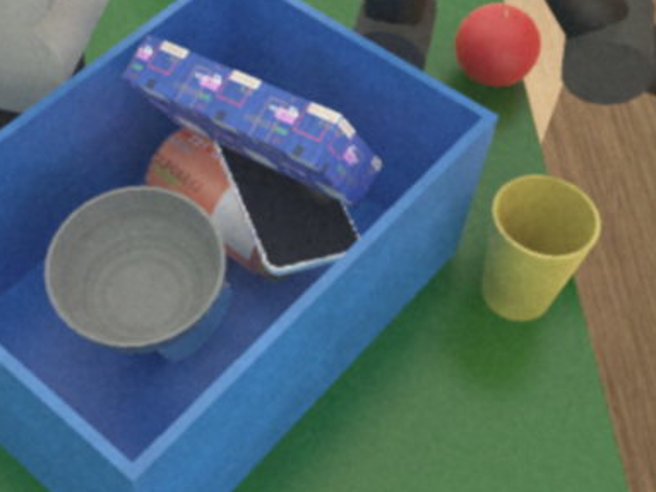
The bowl at pixel (136, 270) and the point at (343, 312) are sixteen centimetres apart.
Measured from the camera, the farther of the point at (423, 297) and the box at pixel (256, 119) is the point at (423, 297).
The distance from the camera to the point at (264, 18) is ninety centimetres.
The estimated depth of the bowl at pixel (136, 270) from the camera is eighty-one centimetres.
